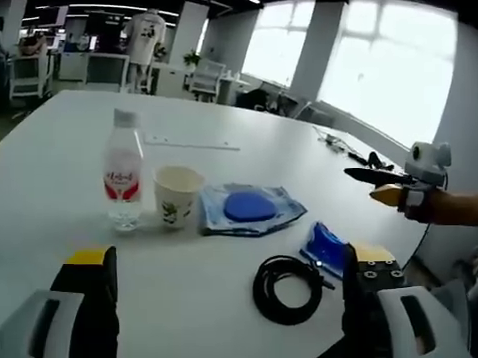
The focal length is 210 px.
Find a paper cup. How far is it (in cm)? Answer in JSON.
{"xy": [177, 196], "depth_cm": 27.4}
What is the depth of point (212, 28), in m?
5.593
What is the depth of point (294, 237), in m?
0.358
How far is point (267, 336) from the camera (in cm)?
17.9
